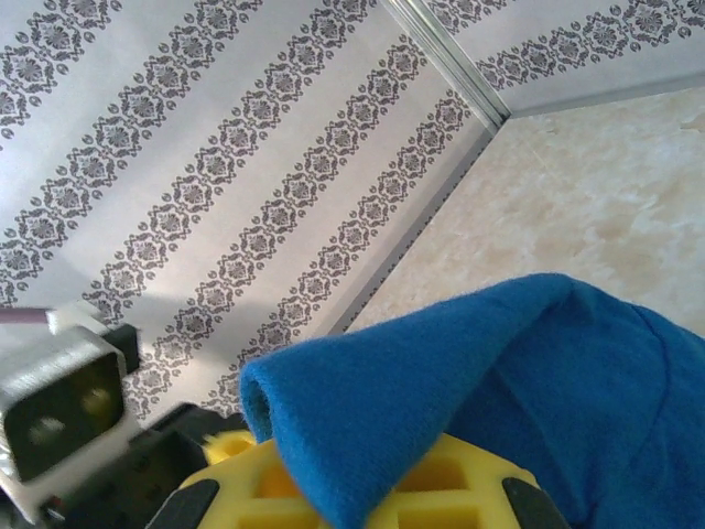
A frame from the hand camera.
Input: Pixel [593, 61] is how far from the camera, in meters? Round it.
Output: 0.61
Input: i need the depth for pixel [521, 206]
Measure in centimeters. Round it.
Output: 60
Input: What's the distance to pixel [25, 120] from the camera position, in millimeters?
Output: 611
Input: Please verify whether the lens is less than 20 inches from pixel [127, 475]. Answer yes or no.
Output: Yes
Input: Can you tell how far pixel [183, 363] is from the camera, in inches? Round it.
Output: 30
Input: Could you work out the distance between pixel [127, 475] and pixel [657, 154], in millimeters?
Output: 562
